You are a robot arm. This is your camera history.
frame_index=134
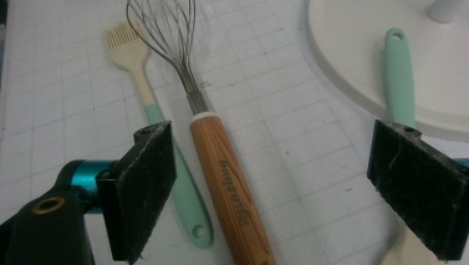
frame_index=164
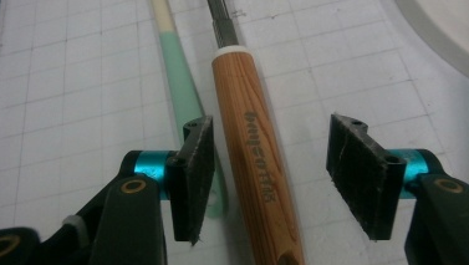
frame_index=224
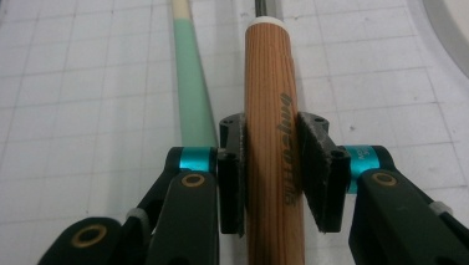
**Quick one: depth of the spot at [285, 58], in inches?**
In camera coordinates, the spot at [285, 58] has a depth of 3.9 in.

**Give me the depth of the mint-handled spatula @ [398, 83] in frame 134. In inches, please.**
Relative to the camera, the mint-handled spatula @ [398, 83] in frame 134 sits at a depth of 6.8 in.

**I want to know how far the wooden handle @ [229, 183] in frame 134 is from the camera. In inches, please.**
The camera sees the wooden handle @ [229, 183] in frame 134 at a depth of 6.1 in.

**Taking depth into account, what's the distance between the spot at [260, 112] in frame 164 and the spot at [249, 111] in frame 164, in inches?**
The spot at [260, 112] in frame 164 and the spot at [249, 111] in frame 164 sit about 0.2 in from each other.

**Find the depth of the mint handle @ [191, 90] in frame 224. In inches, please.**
From the lens, the mint handle @ [191, 90] in frame 224 is about 5.3 in away.

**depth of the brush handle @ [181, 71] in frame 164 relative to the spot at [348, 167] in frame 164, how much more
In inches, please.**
The camera's distance to the brush handle @ [181, 71] in frame 164 is greater than its distance to the spot at [348, 167] in frame 164 by 2.6 in.

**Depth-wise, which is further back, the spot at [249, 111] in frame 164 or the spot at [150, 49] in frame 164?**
Between the spot at [249, 111] in frame 164 and the spot at [150, 49] in frame 164, the greater distance from the camera belongs to the spot at [150, 49] in frame 164.

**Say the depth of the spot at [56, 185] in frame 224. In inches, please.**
The spot at [56, 185] in frame 224 lies at roughly 5.1 in from the camera.

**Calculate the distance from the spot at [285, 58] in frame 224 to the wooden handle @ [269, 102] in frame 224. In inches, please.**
As the crow flies, the spot at [285, 58] in frame 224 to the wooden handle @ [269, 102] in frame 224 is 0.8 in.

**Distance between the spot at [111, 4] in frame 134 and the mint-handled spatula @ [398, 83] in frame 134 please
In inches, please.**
distance from the spot at [111, 4] in frame 134 to the mint-handled spatula @ [398, 83] in frame 134 is roughly 10.4 in

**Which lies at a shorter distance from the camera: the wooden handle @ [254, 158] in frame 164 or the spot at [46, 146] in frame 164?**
Looking at the wooden handle @ [254, 158] in frame 164 and the spot at [46, 146] in frame 164, what sits nearer the lens is the wooden handle @ [254, 158] in frame 164.

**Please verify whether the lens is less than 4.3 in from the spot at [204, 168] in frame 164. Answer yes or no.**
Yes

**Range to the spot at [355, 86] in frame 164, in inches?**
Relative to the camera, the spot at [355, 86] in frame 164 sits at a depth of 5.4 in.

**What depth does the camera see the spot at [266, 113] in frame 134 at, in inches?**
From where the picture was taken, the spot at [266, 113] in frame 134 is about 7.7 in away.

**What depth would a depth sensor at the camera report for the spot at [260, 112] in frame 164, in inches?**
The image puts the spot at [260, 112] in frame 164 at a depth of 4.7 in.

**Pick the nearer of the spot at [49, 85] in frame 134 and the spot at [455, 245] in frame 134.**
Measured from the camera, the closer of the spot at [49, 85] in frame 134 and the spot at [455, 245] in frame 134 is the spot at [455, 245] in frame 134.

